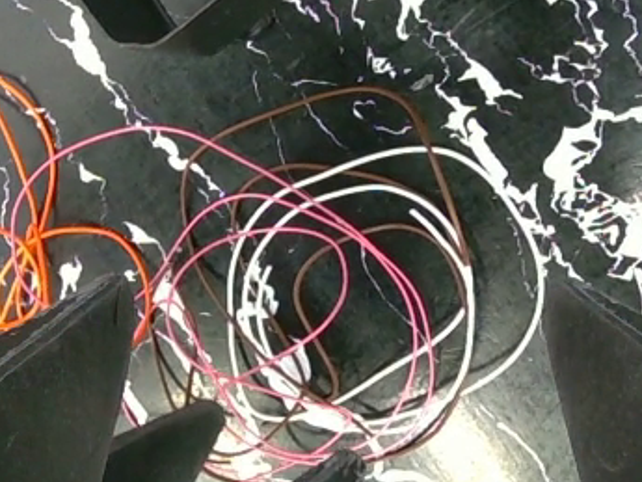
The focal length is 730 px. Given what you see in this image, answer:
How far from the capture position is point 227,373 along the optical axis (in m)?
0.313

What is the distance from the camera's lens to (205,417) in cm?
27.3

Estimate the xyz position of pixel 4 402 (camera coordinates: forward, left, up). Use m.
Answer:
(0.096, 0.041, -0.021)

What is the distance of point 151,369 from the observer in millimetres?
324

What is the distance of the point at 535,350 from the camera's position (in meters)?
0.270

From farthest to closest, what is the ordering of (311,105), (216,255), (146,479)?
(216,255) > (311,105) > (146,479)

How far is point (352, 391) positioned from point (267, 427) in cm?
4.3

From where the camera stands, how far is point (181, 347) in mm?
317

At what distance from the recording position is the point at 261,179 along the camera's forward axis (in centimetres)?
28.7

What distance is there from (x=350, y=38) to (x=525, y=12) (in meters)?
0.063

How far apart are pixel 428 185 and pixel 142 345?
146mm

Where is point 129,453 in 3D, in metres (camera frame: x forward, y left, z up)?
(0.243, 0.062, -0.069)

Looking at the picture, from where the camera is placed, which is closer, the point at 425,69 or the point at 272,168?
the point at 425,69

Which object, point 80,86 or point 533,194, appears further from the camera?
point 80,86

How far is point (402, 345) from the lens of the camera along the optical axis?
0.936 feet

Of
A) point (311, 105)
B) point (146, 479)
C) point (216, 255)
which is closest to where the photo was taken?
point (146, 479)

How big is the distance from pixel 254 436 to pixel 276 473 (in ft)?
0.061

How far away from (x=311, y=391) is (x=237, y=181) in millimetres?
91

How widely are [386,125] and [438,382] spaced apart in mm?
101

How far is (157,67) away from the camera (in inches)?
11.42

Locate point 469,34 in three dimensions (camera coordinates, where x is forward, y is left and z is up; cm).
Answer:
(25.1, -5.2, 7.2)

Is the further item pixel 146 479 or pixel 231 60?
pixel 231 60

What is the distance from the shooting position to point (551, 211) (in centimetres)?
25.6
